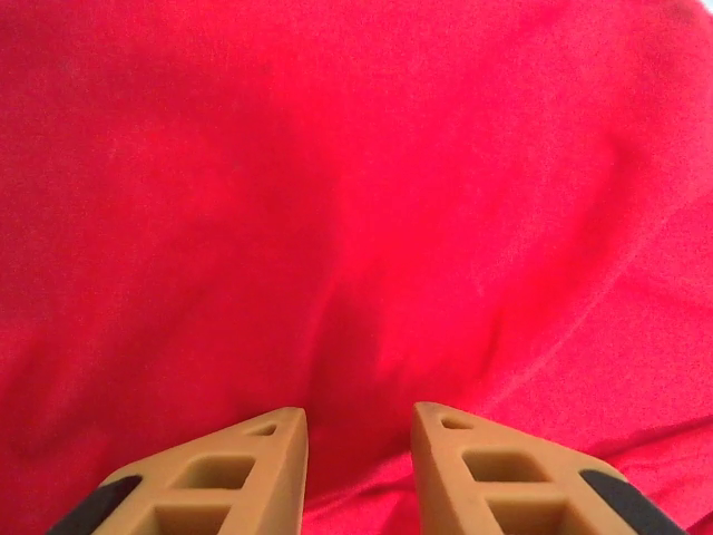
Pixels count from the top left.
Along the camera's optical axis, how much farther is the surface at (343, 373) than the surface at (126, 58)?
1. 0.025 metres
2. 0.118 metres
3. 0.054 metres
1

Along the camera's optical axis, how much farther is the surface at (360, 113) than the surface at (159, 460)?
1. 0.028 metres
2. 0.050 metres
1

farther from camera: the surface at (447, 181) or the surface at (127, 397)?
1. the surface at (447, 181)
2. the surface at (127, 397)
1

I want to know how far the surface at (426, 415) is from the camera.
1. 0.146 metres
2. 0.083 metres
2

Kindly provide the distance between the surface at (447, 181) and the surface at (360, 113).
1. 0.015 metres
2. 0.051 metres
3. 0.094 metres
4. 0.027 metres
4

How far off is the surface at (126, 58) from the surface at (343, 373)?
1. 0.034 metres
2. 0.075 metres
2

What is the direct line distance between the surface at (426, 415) and the surface at (159, 460)?
1. 0.047 metres
2. 0.028 metres
1

